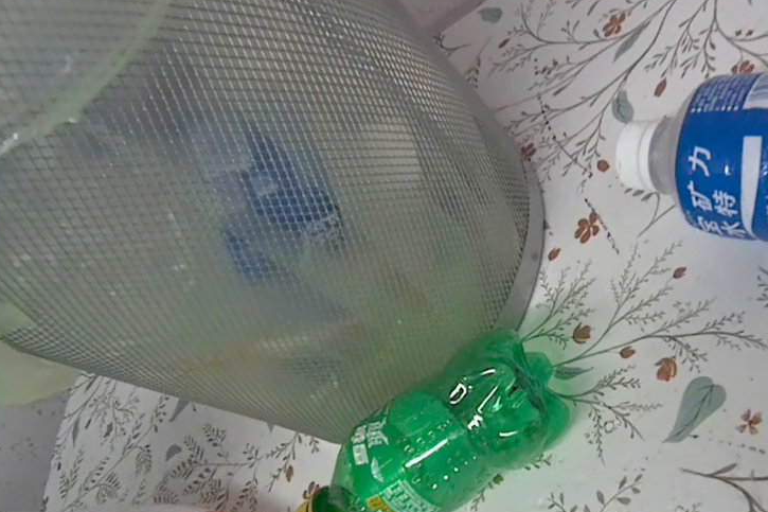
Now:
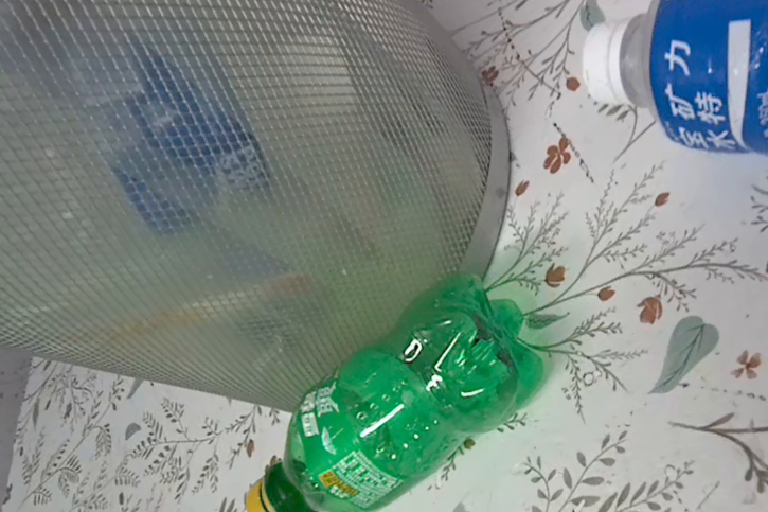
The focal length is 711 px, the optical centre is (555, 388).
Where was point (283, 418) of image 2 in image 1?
[325, 447]
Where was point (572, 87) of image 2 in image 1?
[602, 168]
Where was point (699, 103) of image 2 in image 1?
[716, 198]
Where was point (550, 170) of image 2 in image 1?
[580, 239]
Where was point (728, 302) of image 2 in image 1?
[734, 366]
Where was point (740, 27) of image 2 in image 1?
[753, 141]
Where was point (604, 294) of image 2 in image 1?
[625, 352]
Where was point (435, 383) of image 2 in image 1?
[476, 423]
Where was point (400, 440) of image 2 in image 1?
[441, 472]
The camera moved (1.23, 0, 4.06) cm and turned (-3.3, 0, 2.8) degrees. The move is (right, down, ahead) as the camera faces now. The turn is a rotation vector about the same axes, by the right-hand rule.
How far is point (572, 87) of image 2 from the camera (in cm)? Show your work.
Same point in image 1: (602, 168)
Lens distortion: small, but non-square pixels can throw off triangulation
Depth by eye ~ 35.7 cm
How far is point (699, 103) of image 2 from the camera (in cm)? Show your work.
Same point in image 1: (716, 198)
Lens distortion: small, but non-square pixels can throw off triangulation
Depth by eye ~ 25.0 cm
